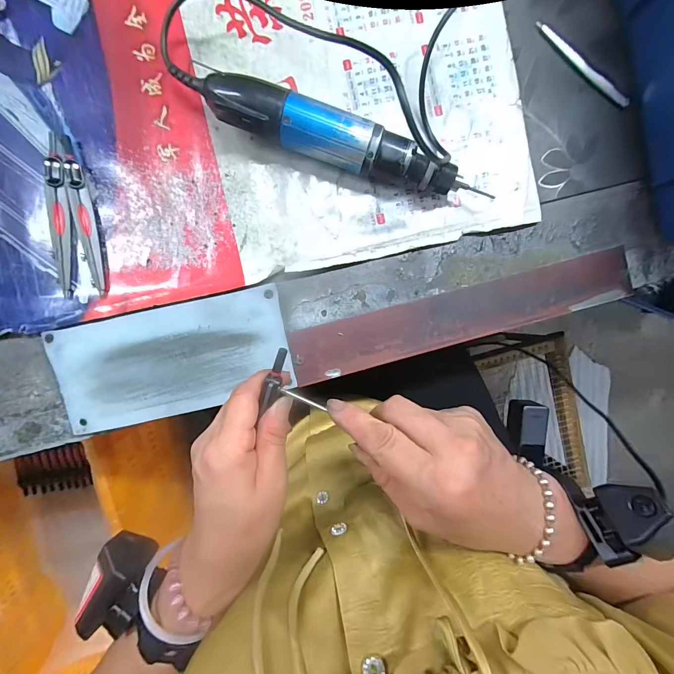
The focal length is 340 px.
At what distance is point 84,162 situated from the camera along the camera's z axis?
284mm

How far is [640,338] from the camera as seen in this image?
101.5 centimetres

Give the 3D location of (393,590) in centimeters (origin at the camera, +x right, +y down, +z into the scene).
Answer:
(3.6, 16.2, 21.4)

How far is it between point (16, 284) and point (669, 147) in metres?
0.572

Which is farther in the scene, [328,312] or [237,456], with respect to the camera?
[328,312]

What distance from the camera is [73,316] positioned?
0.933 feet

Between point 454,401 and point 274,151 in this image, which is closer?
point 274,151

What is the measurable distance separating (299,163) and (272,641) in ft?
1.114

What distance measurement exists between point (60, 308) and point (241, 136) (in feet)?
0.703

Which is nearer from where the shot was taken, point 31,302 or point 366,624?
point 366,624

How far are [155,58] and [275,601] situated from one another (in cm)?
42.2

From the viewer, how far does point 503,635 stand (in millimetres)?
171

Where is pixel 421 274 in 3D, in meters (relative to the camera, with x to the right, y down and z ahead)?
(0.078, -0.058, 0.308)

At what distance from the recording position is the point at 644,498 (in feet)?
0.633

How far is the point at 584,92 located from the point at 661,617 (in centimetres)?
41.8

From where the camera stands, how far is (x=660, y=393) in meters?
1.014

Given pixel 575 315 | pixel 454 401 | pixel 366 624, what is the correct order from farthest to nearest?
pixel 575 315, pixel 454 401, pixel 366 624

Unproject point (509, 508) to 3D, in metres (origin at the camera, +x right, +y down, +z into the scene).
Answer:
(0.099, 0.099, 0.193)

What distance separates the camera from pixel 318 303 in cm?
30.3

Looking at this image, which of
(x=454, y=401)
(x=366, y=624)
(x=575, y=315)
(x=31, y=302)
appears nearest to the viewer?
(x=366, y=624)

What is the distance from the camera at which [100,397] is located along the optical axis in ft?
0.937

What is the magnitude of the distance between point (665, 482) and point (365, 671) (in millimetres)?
1495

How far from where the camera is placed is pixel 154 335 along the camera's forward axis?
0.289 metres
